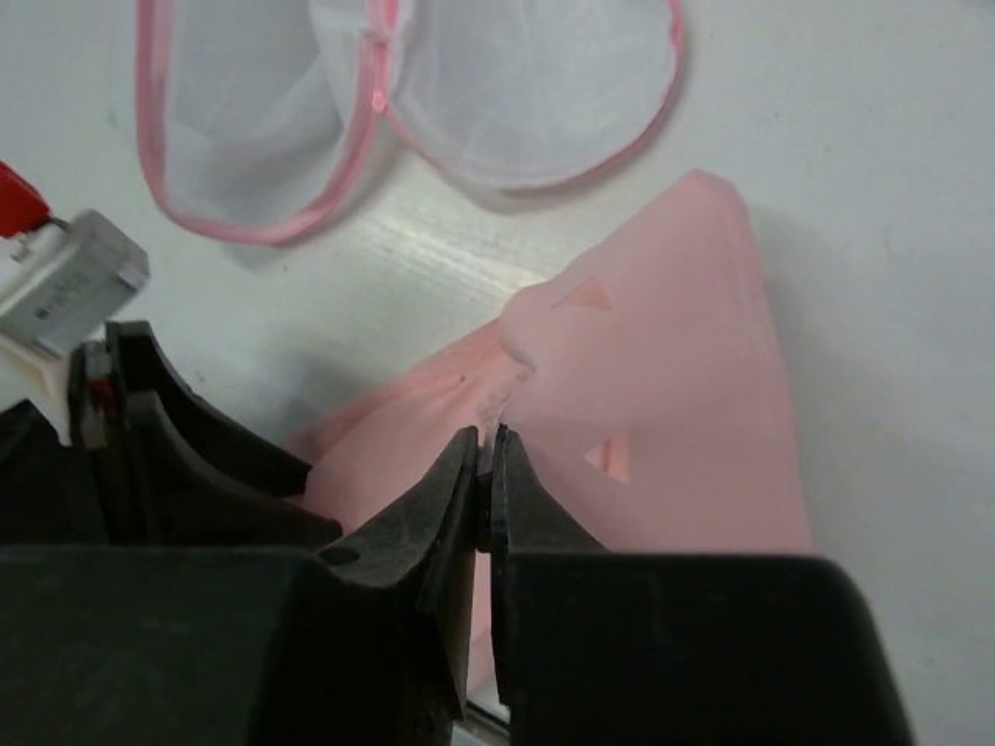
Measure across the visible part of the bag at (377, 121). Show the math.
Physical span ≈ 25.5 cm
Edges: (136, 121), (652, 121)
Span in pixels = 652 - 136 = 516 px
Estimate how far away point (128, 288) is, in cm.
19.9
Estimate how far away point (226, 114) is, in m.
0.38
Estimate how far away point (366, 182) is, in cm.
35.5
